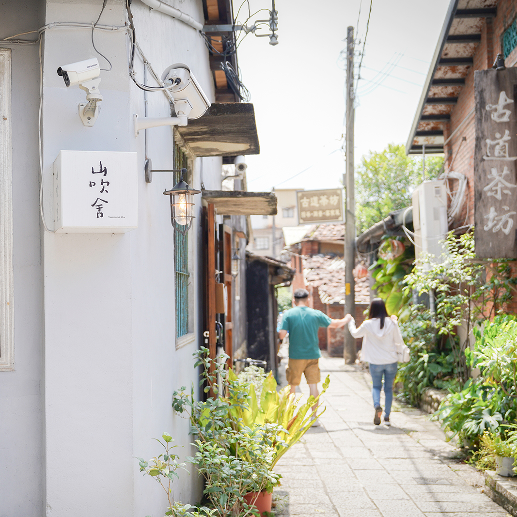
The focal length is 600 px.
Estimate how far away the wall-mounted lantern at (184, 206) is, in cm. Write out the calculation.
Endpoints: (183, 179), (183, 234)
Physical size: about 40.5 cm
Size in pixels = 234 - 179 = 55 px
Distance from the camera = focal length * physical size / size in pixels = 600 * 40.5 / 55 = 441.8 cm
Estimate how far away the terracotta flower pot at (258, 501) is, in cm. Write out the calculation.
Endpoints: (243, 497), (272, 497)
Physical size: about 24.2 cm
Size in pixels = 272 - 243 = 29 px
Distance from the camera = focal length * physical size / size in pixels = 600 * 24.2 / 29 = 500.7 cm
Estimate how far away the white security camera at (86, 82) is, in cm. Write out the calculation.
Endpoints: (76, 62), (92, 125)
Physical size: about 36.0 cm
Size in pixels = sqrt((92 - 76)^2 + (125 - 62)^2) = 65 px
Distance from the camera = focal length * physical size / size in pixels = 600 * 36.0 / 65 = 332.3 cm
